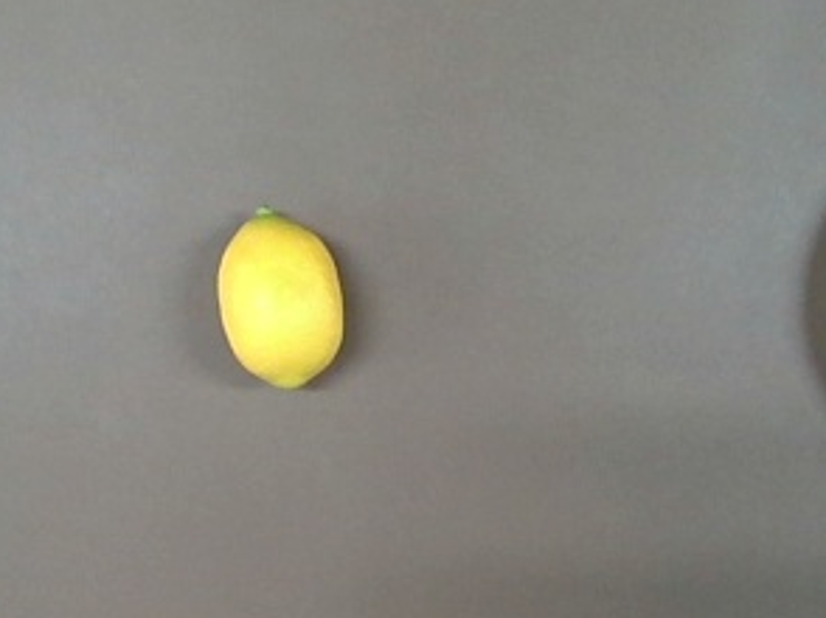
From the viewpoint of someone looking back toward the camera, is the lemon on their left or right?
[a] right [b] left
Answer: [a] right
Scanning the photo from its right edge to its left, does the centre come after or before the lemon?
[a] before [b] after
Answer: [a] before
